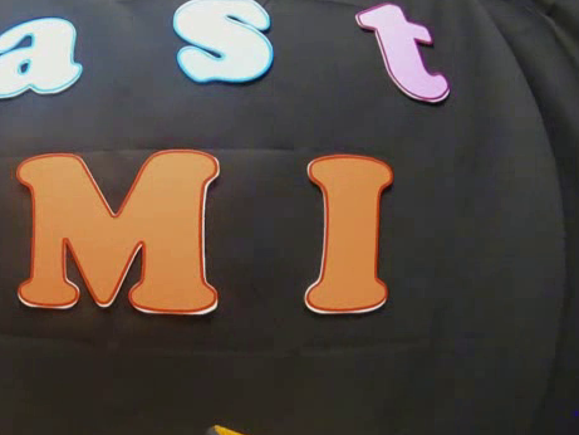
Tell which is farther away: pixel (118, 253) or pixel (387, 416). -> Pixel (387, 416)
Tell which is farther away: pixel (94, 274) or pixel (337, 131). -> Pixel (337, 131)
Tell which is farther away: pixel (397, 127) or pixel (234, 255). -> Pixel (397, 127)
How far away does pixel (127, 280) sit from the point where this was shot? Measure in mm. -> About 630 mm
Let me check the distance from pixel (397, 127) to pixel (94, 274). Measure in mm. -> About 686 mm
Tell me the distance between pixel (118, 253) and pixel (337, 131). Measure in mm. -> About 490 mm
